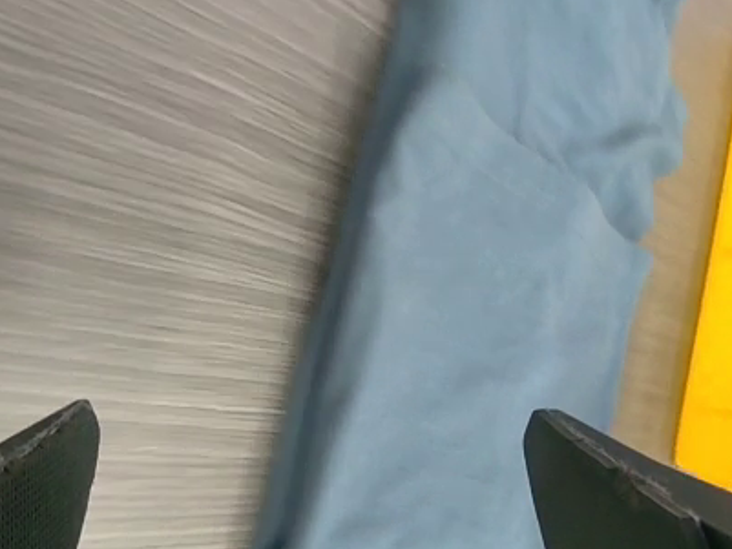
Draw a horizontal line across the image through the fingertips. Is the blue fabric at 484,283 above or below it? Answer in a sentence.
In the image, the blue fabric at 484,283 is above the fingertips.
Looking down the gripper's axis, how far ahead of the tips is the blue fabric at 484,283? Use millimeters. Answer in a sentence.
For the fingertips to be even with the blue fabric at 484,283, the arm must advance 147 mm.
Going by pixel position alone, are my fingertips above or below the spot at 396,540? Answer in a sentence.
In the picture, the fingertips are above the spot at 396,540.
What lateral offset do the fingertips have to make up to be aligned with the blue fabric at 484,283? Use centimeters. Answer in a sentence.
Relative to the jaws, the side-to-side position of the blue fabric at 484,283 is 7.4 cm to the right.
